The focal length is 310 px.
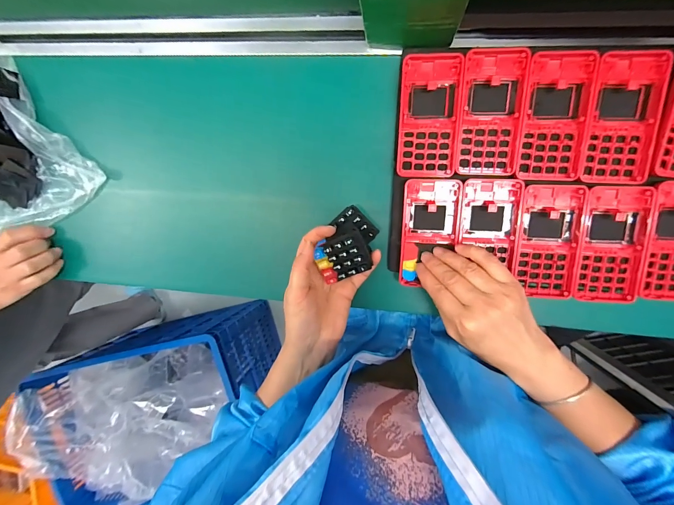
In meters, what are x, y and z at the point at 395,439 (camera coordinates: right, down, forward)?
(0.047, 0.152, 0.245)

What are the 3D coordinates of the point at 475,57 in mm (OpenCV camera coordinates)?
(143, -200, 316)

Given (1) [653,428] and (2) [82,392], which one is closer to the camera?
(1) [653,428]

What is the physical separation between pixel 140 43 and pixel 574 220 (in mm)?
554

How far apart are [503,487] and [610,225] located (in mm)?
292

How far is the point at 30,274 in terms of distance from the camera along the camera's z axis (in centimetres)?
42.3

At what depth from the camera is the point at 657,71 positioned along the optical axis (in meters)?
0.29

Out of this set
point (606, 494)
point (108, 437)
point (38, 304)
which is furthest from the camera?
point (108, 437)

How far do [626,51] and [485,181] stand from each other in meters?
0.18

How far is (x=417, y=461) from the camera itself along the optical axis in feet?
0.76

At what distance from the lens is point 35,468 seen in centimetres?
96.1

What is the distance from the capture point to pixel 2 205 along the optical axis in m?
0.45

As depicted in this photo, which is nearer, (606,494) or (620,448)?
(606,494)

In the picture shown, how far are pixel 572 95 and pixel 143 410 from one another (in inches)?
50.41

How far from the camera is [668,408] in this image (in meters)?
0.56

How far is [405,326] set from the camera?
0.42 meters

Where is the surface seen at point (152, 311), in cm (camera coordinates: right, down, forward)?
(-74.0, 24.0, 124.8)

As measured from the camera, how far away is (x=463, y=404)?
0.27 metres

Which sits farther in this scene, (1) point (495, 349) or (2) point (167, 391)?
(2) point (167, 391)

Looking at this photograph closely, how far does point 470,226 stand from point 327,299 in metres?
0.18

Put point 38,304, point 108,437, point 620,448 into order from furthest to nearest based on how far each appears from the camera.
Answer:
point 108,437 > point 38,304 > point 620,448

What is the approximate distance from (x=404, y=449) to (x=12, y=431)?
128.4 centimetres

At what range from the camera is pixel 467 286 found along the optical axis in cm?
29.9
